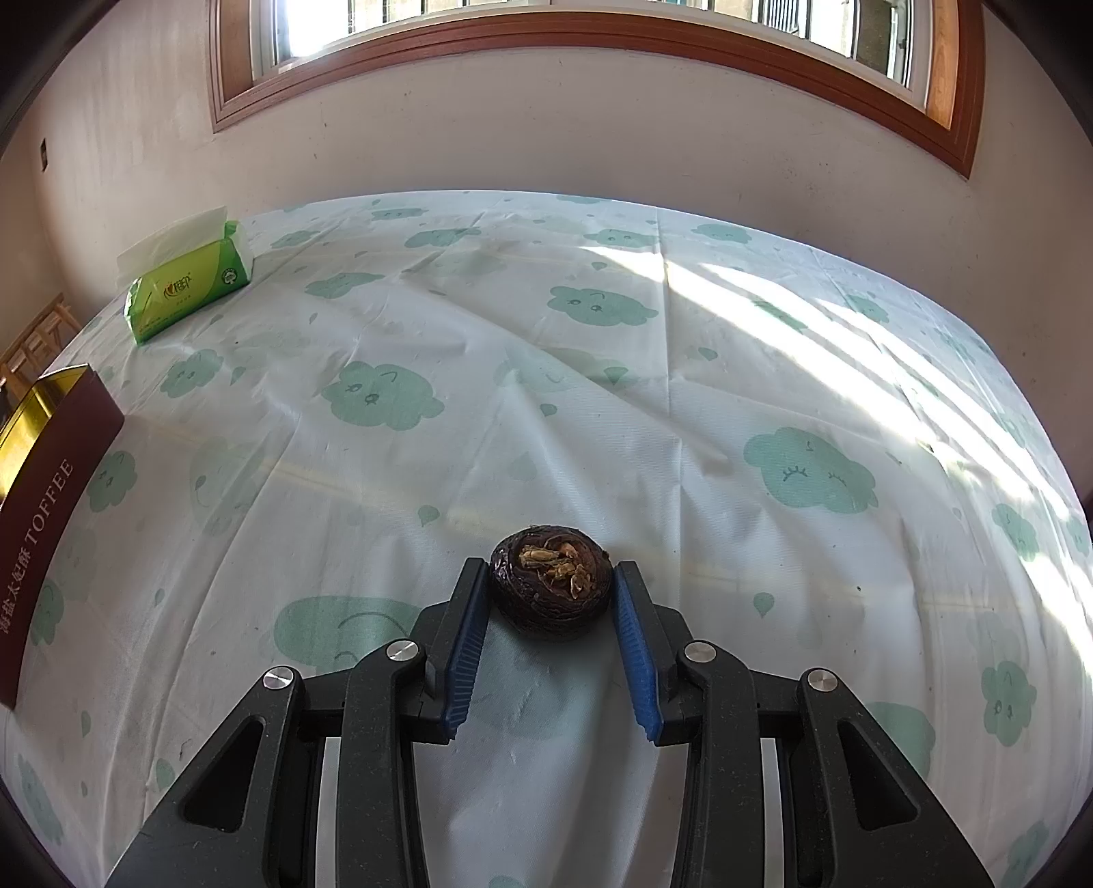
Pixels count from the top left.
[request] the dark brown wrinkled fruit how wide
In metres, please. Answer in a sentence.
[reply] The true width of the dark brown wrinkled fruit is 0.032 m.
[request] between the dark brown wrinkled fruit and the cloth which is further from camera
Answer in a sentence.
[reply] In terms of distance to the camera, between the dark brown wrinkled fruit and the cloth the larger belongs to the cloth.
